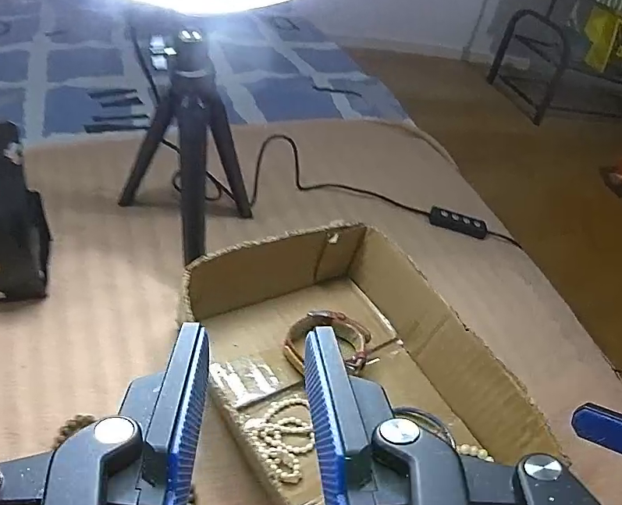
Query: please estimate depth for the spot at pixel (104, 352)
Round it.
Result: 32 cm
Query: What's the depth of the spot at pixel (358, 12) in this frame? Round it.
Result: 169 cm
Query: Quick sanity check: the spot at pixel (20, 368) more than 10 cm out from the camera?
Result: yes
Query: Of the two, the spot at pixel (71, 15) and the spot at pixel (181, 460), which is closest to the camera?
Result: the spot at pixel (181, 460)
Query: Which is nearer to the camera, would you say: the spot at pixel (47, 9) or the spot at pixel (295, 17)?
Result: the spot at pixel (47, 9)
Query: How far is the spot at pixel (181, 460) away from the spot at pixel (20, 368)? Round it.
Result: 28 cm
